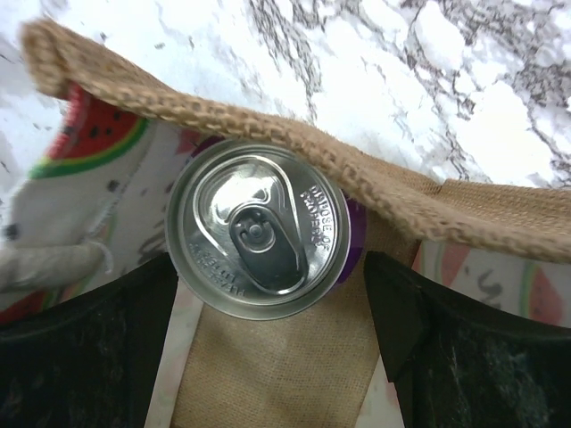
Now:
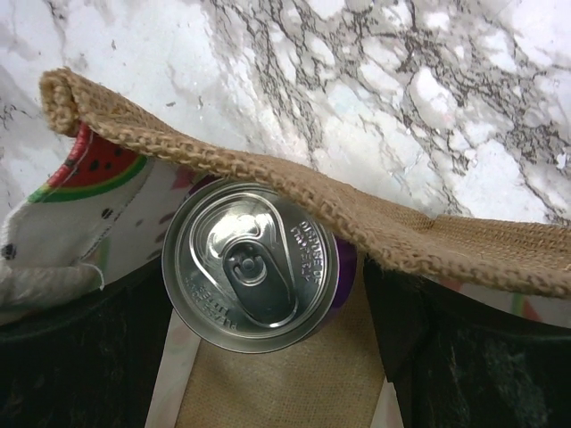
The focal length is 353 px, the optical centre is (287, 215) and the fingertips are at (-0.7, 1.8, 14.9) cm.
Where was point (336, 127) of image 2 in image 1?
[336, 69]
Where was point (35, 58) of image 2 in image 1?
out of view
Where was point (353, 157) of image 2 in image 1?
[354, 101]
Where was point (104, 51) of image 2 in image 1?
out of view
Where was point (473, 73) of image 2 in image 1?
[484, 7]
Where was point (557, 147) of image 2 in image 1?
[568, 89]
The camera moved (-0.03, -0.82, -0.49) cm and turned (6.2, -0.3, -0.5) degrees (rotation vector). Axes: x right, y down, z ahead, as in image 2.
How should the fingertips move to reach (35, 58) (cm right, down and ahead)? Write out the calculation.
Match in image 1: out of view, so can't triangulate
Depth ≈ 23.2 cm
Right of the camera ≈ -16.8 cm
Down from the camera ≈ -10.5 cm
Offset = (right, down, depth) - fingertips = (-16.8, -10.5, 23.2) - (-0.7, 1.8, 14.9) = (-16.1, -12.3, 8.3) cm
Between the fingers? no
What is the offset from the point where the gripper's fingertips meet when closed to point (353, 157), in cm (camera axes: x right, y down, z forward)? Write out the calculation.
Match in image 1: (354, 101)
Lens distortion: small
Without the rotation = (354, 101) rotated by (-6.2, 0.3, 0.5) degrees = (355, 142)
Shift in y = 142 - 157 = -15 px
Pixels from centre = 142 - 215 = -73 px
Depth = (focal length * move down - pixels from centre * move ahead) / shift = (353 * (-0.82) - (-73) * (-0.49)) / (-15) = (-289.46 - 35.77) / (-15) = -325.23 / (-15) = 21.7 cm
Right of the camera = (x - centre x) * depth / focal length = (353 - 287) * 21.7 / 353 = 4.1 cm
Down from the camera = (y - centre y) * depth / focal length = (157 - 215) * 21.7 / 353 = -3.6 cm
Offset = (right, down, depth) - fingertips = (4.1, -3.6, 21.7) - (-0.7, 1.8, 14.9) = (4.8, -5.4, 6.8) cm
Between the fingers? no
